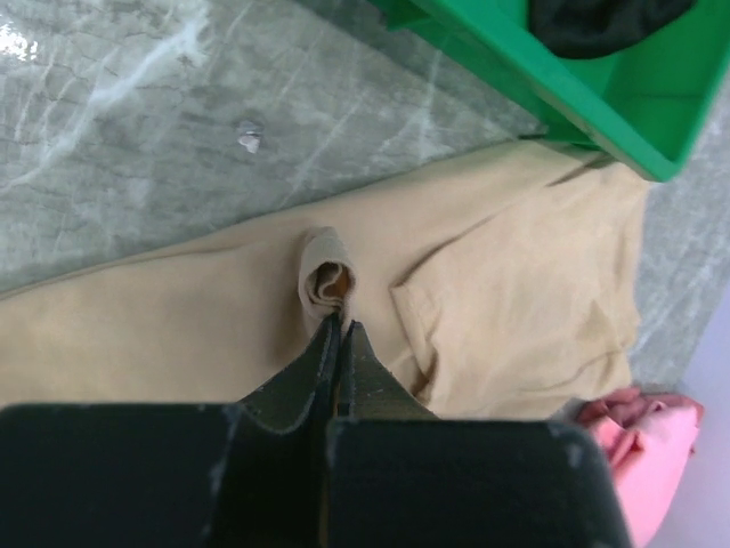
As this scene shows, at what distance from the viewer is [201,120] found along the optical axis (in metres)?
0.168

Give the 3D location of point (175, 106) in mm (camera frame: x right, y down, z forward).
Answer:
(-69, -62, 162)

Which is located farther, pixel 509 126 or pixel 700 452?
pixel 700 452

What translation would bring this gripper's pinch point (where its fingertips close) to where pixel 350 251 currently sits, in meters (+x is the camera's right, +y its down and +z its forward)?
(0.000, -0.030, 0.063)

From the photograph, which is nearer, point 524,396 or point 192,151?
point 192,151

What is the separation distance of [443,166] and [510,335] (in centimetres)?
13.1

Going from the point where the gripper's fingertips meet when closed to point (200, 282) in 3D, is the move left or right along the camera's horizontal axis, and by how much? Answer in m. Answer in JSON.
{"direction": "left", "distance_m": 0.060}

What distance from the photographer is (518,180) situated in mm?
249

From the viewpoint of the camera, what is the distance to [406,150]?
223 mm

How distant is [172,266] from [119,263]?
0.019 m

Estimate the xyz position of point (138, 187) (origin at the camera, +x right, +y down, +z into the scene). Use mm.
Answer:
(-83, -33, 165)

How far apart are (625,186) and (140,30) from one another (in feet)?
1.065

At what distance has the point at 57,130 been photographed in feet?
0.480

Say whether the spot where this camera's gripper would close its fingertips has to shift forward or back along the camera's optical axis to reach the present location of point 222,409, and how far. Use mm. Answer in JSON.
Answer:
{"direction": "back", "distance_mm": 115}

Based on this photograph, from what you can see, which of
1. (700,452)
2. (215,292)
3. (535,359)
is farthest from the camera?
(700,452)

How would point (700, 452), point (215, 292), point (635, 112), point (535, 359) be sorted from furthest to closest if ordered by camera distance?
point (700, 452) → point (535, 359) → point (635, 112) → point (215, 292)

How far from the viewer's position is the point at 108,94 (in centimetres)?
15.0

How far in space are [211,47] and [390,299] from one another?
13.9 centimetres

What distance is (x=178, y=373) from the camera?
18.4cm

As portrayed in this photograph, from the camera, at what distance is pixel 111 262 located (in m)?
0.168

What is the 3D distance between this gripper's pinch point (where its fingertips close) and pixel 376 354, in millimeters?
98

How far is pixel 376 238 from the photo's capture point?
21.7 centimetres

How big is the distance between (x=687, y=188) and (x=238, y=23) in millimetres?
411

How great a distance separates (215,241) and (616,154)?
0.658 feet

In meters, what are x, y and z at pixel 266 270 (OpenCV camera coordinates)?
(-0.041, -0.003, 0.190)

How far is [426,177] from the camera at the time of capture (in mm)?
225

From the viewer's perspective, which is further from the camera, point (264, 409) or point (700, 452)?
point (700, 452)
